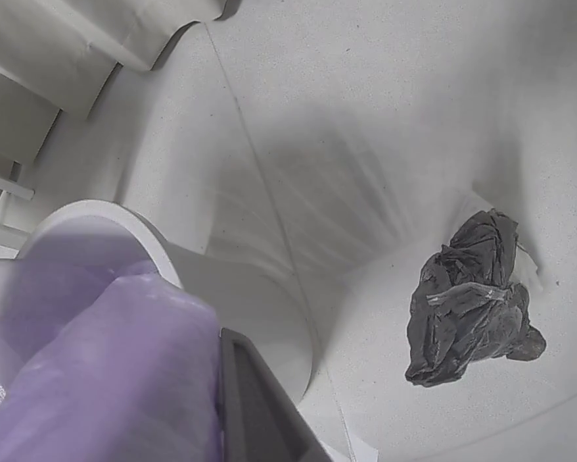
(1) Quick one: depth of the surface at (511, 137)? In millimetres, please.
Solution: I'd say 329 millimetres.
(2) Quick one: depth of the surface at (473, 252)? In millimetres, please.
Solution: I'd say 200 millimetres.
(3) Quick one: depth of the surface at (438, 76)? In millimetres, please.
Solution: I'd say 372 millimetres.
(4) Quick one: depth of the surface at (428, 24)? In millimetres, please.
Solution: I'd say 386 millimetres.
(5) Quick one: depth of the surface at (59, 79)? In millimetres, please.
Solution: I'd say 531 millimetres.
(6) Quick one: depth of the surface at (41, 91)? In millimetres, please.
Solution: I'd say 507 millimetres.
